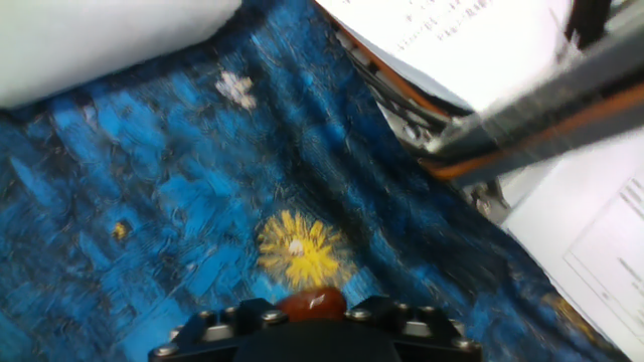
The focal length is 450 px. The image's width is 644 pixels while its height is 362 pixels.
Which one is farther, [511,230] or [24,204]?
[511,230]

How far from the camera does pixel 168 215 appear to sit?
0.276 meters

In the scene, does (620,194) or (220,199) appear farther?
(620,194)

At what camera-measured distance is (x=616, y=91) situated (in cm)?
13.2

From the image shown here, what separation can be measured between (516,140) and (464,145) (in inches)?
1.52

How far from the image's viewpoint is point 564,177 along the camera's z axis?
312 millimetres

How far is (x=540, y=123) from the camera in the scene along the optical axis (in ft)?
0.551

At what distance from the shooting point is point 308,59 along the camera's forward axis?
0.969 feet

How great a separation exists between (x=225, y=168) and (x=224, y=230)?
3.9 centimetres

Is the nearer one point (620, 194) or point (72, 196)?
point (72, 196)

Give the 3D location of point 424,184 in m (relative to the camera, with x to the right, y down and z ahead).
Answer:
(0.062, 0.005, 0.286)

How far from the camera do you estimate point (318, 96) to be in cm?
29.3

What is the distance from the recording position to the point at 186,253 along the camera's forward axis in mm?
274

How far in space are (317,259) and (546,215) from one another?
15.7 cm

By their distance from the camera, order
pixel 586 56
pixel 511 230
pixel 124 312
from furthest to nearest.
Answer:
pixel 511 230, pixel 124 312, pixel 586 56

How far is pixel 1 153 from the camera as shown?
0.271 meters

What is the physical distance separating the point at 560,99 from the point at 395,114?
15.1cm

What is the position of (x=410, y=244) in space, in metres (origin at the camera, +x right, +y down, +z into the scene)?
(0.053, 0.043, 0.285)

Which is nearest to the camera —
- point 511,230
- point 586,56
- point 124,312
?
point 586,56

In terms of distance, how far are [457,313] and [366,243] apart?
0.069 m

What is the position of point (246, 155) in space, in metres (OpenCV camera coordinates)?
(-0.050, -0.013, 0.287)

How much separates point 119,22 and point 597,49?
241mm

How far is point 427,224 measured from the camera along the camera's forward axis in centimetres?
28.9
